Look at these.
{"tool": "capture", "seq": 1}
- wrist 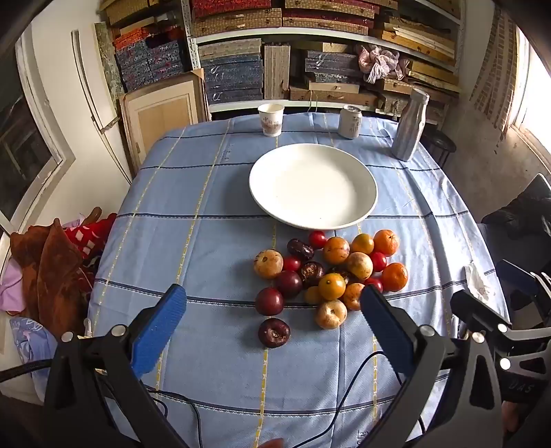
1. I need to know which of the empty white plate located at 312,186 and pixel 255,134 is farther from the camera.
pixel 255,134
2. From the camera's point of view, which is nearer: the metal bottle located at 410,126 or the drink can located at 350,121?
metal bottle
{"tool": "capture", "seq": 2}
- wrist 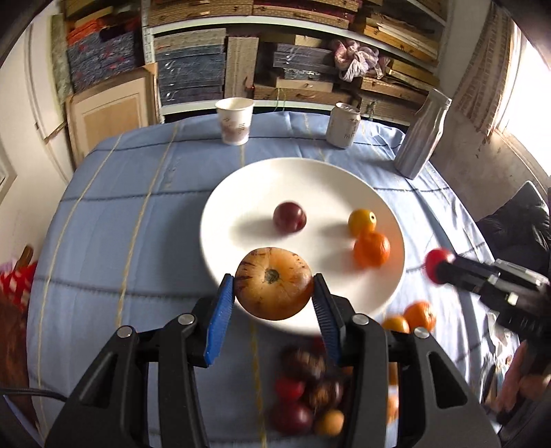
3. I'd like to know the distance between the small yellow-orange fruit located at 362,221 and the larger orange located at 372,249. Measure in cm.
4.5
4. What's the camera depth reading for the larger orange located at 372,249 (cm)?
21.7
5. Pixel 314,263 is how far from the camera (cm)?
24.3
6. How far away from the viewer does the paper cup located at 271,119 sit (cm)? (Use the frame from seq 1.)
52.1
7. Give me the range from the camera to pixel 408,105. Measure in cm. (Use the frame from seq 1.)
39.4
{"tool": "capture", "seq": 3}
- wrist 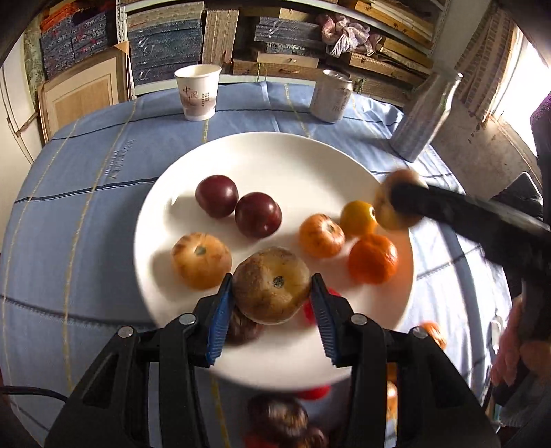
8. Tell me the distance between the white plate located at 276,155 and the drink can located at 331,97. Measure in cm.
17.3
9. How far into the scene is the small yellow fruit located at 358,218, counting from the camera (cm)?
18.1
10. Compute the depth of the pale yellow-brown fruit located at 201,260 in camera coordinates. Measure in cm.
13.8
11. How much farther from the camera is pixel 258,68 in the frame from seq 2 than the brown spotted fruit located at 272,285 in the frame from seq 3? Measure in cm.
92.6
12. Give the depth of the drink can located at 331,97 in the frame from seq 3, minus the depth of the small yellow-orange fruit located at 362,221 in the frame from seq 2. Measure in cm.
5.0
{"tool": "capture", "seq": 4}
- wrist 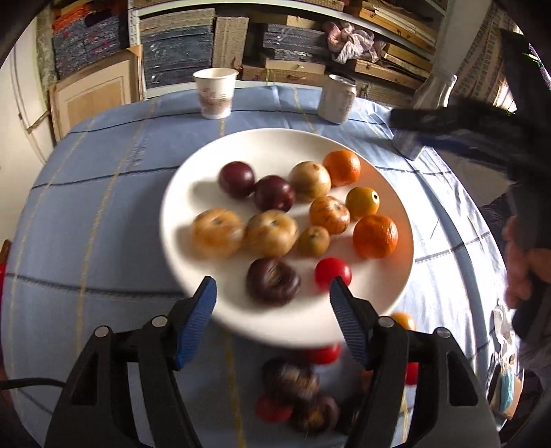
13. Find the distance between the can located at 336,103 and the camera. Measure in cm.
33.1
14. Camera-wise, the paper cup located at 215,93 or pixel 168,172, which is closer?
pixel 168,172
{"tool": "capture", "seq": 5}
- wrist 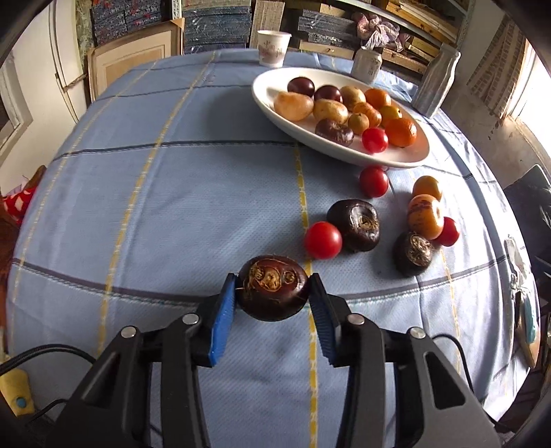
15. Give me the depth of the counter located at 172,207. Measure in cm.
16.7
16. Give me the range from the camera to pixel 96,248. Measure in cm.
13.8
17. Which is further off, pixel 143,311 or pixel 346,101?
pixel 346,101
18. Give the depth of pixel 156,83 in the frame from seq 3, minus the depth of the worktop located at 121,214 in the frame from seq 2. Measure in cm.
55.8
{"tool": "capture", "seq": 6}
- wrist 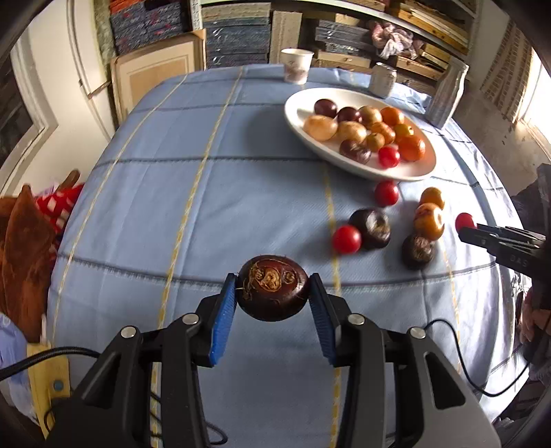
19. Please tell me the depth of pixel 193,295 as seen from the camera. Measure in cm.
17.5
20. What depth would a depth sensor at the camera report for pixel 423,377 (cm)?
4.2
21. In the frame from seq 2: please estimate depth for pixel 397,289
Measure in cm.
19.6
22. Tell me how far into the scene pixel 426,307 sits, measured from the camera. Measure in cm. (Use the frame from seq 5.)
14.3
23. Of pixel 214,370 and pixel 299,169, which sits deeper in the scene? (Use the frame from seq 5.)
pixel 299,169
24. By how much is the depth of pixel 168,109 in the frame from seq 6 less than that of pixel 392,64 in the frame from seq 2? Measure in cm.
50.8
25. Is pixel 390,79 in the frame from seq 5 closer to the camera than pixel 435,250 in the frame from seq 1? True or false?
false
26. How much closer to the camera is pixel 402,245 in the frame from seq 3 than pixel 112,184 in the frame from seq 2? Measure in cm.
11.9
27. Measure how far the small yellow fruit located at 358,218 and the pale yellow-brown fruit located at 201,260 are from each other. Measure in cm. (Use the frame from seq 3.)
13.7
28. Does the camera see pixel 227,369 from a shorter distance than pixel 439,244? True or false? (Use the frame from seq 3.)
true
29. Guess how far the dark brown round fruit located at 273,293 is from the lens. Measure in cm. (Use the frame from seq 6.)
10.6
